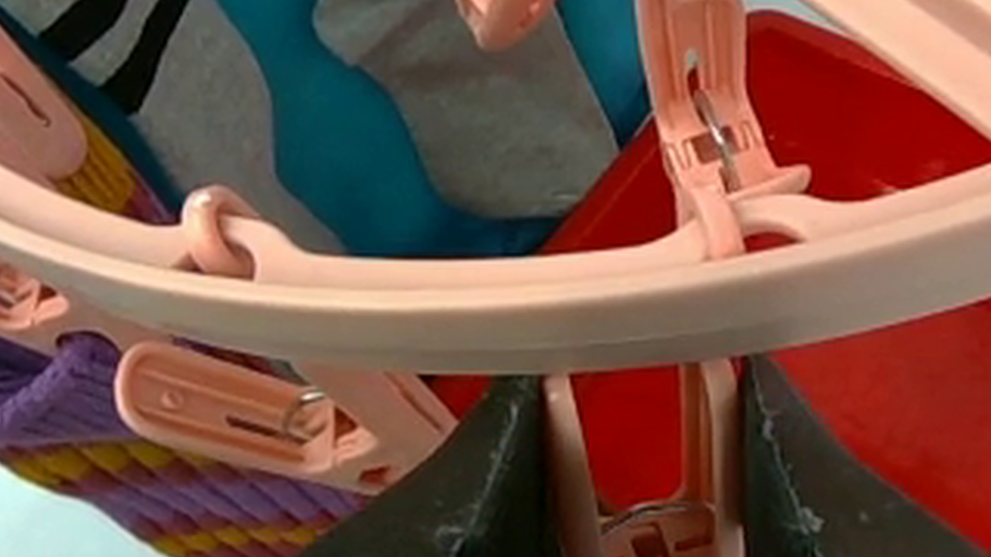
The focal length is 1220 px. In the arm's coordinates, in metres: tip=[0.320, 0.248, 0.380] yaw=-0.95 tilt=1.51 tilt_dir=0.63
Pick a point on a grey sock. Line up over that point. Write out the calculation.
Grey sock: pixel (515, 137)
Going straight down, the gripper lands at: (642, 386)
Gap right in the picture ~ -0.088 m
Gap up in the picture ~ 0.260 m
Picture right, in the arm's axes = (cos(yaw), sin(yaw)) = (cos(-0.95), sin(-0.95)) = (0.582, -0.813)
Picture up, in the arm's axes = (-sin(yaw), cos(yaw)) = (0.813, 0.582)
Move = gap right * picture right + gap up * picture up = -0.088 * (0.582, -0.813) + 0.260 * (0.813, 0.582) = (0.160, 0.223) m
New position = tip + move = (0.320, 0.248) + (0.160, 0.223) = (0.480, 0.471) m
Length of the move = sqrt(0.160**2 + 0.223**2) = 0.274 m
Already lined up (within 0.02 m)? 0.274 >= 0.02, so no
